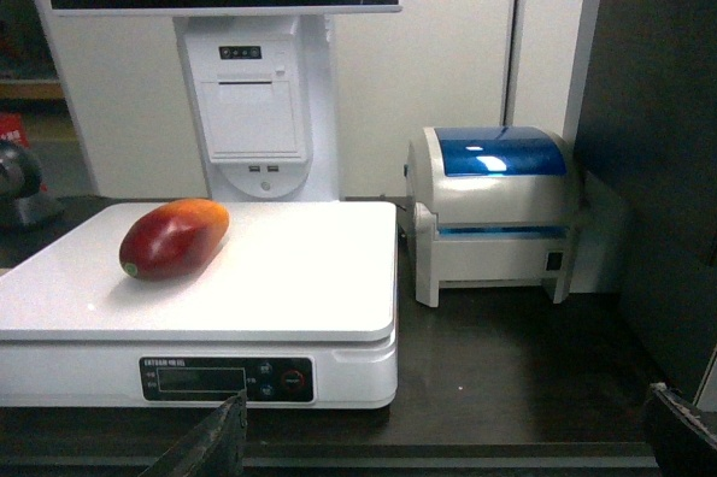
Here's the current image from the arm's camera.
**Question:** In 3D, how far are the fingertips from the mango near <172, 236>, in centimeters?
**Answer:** 35.4

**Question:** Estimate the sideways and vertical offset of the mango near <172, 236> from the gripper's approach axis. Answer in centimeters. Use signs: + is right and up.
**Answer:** -19.3, -8.1

